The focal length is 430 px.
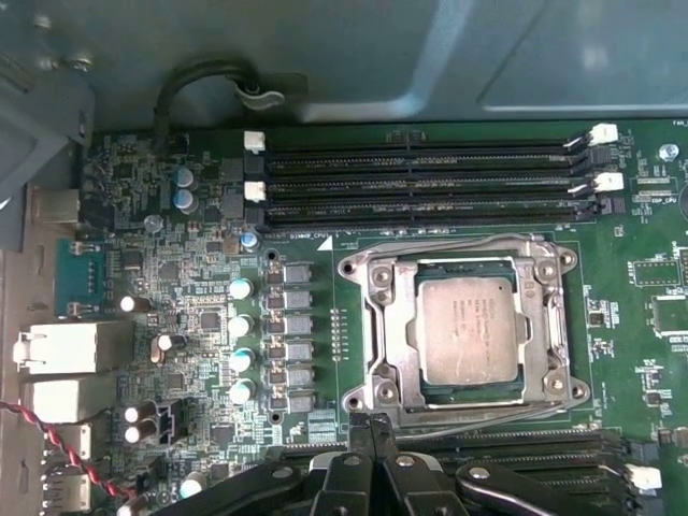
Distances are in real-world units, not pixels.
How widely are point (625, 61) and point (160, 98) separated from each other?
0.545ft

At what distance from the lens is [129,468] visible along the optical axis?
0.551 feet

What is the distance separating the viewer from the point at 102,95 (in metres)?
0.15

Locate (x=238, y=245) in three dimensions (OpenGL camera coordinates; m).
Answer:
(-0.044, 0.007, -0.178)

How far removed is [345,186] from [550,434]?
13.4 centimetres

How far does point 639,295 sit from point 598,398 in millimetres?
48

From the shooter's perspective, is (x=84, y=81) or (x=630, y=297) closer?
(x=84, y=81)

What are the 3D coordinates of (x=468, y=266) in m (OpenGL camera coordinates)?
(0.053, -0.001, -0.181)

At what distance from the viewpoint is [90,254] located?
0.577 ft

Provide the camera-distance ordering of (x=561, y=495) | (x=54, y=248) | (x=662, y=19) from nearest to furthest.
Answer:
(x=561, y=495) → (x=662, y=19) → (x=54, y=248)

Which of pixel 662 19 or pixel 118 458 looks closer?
pixel 662 19

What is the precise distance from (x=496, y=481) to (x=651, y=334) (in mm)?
130

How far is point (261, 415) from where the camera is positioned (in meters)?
0.17

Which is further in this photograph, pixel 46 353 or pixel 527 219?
pixel 527 219

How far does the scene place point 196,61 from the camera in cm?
14.2

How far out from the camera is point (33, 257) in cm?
15.4

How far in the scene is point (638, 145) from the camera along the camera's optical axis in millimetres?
190

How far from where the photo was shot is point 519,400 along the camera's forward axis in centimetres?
17.1

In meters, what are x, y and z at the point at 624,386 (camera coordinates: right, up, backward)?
(0.119, -0.053, -0.179)

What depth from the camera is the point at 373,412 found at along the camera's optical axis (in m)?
0.17

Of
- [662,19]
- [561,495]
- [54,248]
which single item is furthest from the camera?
[54,248]

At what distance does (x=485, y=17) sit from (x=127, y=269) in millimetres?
162

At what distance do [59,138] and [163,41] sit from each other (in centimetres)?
4.5
